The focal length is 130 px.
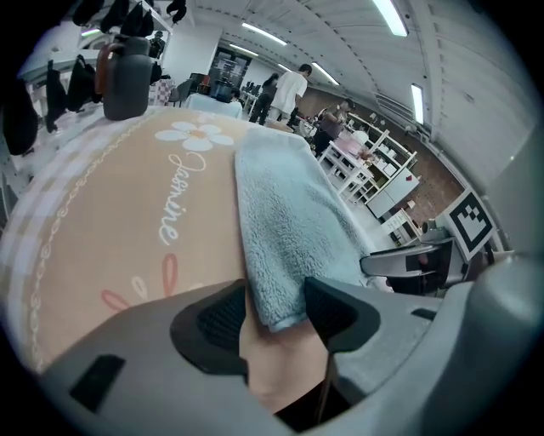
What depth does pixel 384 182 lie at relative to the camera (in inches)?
111.55

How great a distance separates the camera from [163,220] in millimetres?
106

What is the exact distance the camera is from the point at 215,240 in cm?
12.0

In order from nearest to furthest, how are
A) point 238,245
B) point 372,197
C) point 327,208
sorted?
1. point 238,245
2. point 327,208
3. point 372,197

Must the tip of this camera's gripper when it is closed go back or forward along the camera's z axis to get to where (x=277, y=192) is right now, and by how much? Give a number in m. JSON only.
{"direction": "forward", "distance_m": 0.033}

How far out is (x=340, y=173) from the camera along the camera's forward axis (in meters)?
3.466

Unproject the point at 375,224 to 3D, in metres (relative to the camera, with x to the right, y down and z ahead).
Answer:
(2.561, 0.214, 2.749)

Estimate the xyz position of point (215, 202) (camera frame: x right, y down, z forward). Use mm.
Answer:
(-72, -17, 150)

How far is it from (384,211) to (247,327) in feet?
13.370

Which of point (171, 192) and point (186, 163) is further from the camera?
point (186, 163)

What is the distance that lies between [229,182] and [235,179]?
0.010m

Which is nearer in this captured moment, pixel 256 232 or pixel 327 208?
pixel 256 232

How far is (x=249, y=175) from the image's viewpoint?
15.0cm

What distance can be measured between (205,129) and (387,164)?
13.836 feet

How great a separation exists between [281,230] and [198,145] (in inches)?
9.41

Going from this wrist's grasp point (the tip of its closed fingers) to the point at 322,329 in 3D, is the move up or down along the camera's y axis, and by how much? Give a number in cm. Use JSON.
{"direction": "down", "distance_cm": 2.4}

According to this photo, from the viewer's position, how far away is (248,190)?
0.149m

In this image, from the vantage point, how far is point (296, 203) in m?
0.142

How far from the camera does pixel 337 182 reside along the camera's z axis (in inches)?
120.50

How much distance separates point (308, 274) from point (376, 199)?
4036 millimetres

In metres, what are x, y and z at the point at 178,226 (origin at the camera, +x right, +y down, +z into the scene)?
(-0.096, 0.010, 0.111)

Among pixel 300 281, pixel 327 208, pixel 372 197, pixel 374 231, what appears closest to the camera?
pixel 300 281

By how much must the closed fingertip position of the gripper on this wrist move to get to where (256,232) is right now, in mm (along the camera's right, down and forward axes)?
(-24, -38, 7)

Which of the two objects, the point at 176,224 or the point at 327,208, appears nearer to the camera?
the point at 176,224

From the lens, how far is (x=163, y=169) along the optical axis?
14.2 centimetres

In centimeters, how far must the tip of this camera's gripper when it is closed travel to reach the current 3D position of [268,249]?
2.8

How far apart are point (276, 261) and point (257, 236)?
0.029m
